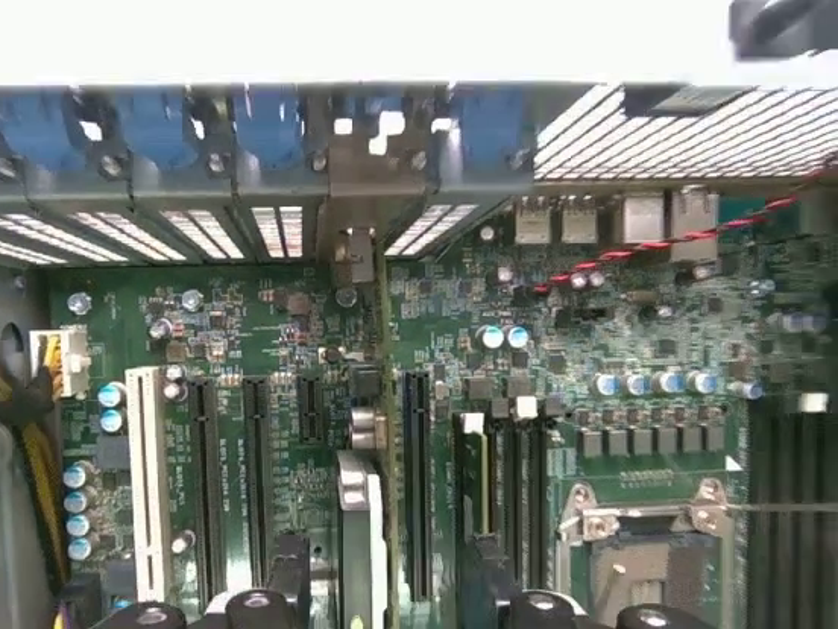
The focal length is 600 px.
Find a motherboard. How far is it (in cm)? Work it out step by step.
Position in the image: (526, 388)
Edge pixels: (67, 490), (748, 437)
Apparent size = sqrt((748 - 67)^2 + (490 - 437)^2) = 683 px
Real size: about 27.3 cm
Distance = focal length * real size / apparent size = 600 * 27.3 / 683 = 24.0 cm
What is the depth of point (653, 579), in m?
0.246
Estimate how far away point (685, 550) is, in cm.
24.6
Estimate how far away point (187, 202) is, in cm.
12.6
